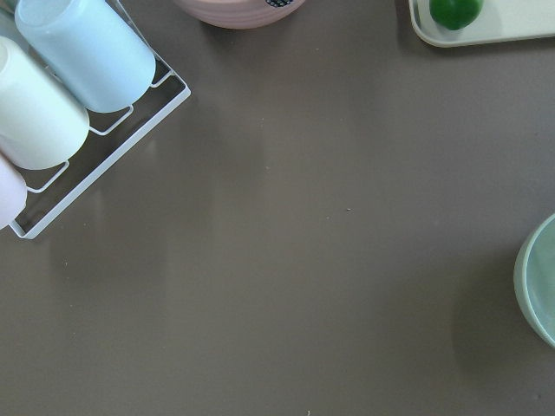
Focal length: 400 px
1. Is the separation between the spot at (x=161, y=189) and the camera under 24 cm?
No.
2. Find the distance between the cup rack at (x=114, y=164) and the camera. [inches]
16.5 in.
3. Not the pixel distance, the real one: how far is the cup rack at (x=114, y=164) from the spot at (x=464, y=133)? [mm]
355 mm.
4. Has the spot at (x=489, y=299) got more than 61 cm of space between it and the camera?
No.
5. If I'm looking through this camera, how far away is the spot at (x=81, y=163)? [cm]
41.7 cm.
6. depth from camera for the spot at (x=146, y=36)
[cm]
44.1 cm.
